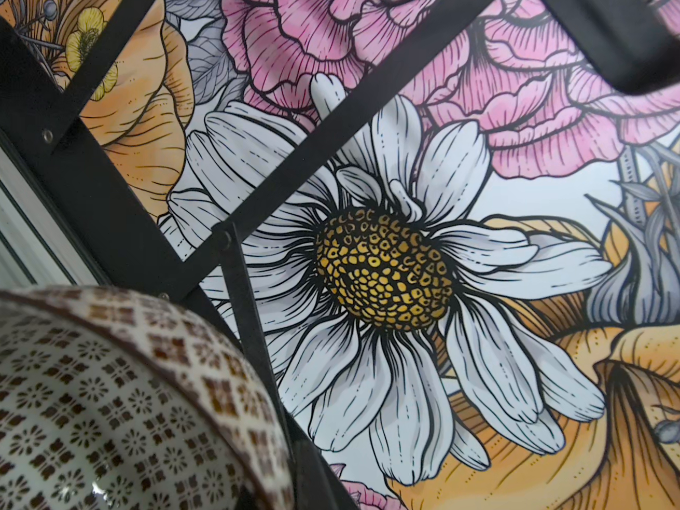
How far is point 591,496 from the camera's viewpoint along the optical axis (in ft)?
0.903

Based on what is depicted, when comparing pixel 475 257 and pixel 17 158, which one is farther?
pixel 475 257

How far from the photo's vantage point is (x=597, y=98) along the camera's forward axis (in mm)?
233

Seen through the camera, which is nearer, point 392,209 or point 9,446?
point 9,446

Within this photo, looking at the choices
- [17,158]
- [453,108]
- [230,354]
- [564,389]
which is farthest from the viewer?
[564,389]

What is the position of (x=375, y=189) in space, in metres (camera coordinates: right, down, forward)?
(0.023, -0.043, 0.256)

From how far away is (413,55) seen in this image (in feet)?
0.428

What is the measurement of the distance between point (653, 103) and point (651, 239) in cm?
7.3

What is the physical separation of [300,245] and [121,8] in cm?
17.3

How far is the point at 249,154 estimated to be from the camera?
0.863 ft

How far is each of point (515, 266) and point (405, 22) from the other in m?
0.165

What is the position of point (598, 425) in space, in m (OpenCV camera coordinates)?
(0.172, 0.108, 0.266)

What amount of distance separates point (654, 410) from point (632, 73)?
0.233 metres

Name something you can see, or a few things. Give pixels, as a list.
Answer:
- mosaic bowl (53, 418)

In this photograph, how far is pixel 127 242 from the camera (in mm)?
160

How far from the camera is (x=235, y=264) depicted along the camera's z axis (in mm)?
146

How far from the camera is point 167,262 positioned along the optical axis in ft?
0.518

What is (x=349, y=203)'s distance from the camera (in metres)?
0.260
